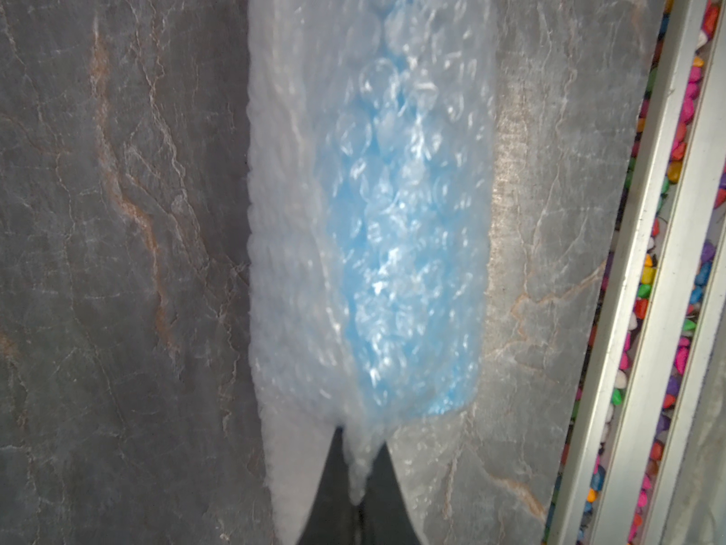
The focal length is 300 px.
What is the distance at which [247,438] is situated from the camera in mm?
183

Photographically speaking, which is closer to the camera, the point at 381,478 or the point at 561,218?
the point at 381,478

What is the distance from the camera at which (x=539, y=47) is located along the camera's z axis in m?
0.162

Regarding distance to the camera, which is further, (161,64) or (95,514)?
(95,514)

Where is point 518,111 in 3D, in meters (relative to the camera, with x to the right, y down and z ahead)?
(0.082, -0.080, 0.165)

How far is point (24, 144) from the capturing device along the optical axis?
0.165 meters

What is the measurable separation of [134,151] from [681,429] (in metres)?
0.350

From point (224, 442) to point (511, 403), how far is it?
0.172 metres

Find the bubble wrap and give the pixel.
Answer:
(288, 236)

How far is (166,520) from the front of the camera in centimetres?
18.8

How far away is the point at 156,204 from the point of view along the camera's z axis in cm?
16.9

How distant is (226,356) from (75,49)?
180 millimetres

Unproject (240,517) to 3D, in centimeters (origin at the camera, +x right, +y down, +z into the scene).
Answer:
(-7.6, 14.2, 18.8)

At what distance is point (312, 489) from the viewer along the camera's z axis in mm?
106

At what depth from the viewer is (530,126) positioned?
0.545 feet

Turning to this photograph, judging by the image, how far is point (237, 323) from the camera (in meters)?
0.176

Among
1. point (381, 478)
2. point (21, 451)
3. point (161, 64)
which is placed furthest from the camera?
point (21, 451)

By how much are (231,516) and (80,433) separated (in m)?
0.104

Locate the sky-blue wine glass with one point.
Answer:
[407,264]
